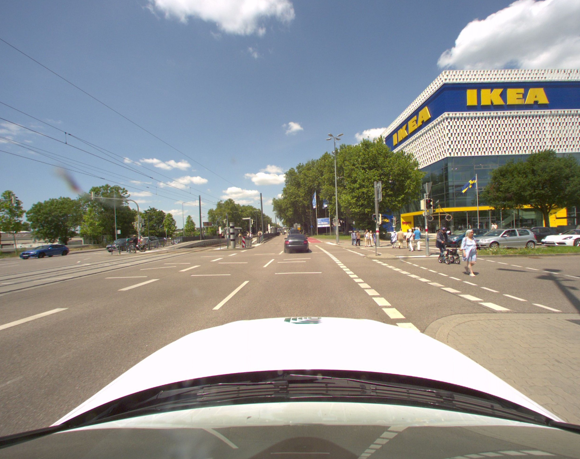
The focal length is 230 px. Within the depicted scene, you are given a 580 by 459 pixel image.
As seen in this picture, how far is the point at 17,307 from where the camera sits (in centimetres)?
514

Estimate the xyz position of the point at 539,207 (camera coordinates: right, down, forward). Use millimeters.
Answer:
(33420, -2930, 29132)

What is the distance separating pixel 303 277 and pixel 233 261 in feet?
19.7

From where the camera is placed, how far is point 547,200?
28524 mm

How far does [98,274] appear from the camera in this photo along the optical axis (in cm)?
970

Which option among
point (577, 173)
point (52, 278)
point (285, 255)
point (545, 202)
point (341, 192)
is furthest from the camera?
point (341, 192)

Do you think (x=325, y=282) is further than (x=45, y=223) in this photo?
No

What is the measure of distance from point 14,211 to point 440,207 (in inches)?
2447

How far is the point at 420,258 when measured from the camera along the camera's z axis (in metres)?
11.4

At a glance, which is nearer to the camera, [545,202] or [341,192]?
[545,202]

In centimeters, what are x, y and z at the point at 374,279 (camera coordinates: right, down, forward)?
(262, 150, 691)

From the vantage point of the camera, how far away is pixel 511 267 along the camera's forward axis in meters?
8.44

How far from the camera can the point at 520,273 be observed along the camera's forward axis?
720cm

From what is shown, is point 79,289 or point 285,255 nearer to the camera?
point 79,289

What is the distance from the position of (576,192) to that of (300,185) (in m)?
48.5

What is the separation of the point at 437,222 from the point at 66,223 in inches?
3473

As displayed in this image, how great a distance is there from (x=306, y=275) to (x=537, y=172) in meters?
34.6

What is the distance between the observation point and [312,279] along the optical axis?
7235 millimetres

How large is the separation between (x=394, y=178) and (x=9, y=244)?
111455 millimetres

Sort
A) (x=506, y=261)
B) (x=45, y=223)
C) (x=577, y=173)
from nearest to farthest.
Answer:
(x=506, y=261) < (x=577, y=173) < (x=45, y=223)

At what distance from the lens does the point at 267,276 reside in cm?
779

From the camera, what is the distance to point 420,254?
1319cm

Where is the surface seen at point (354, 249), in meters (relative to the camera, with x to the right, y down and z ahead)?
(5.32, 1.62, 18.53)
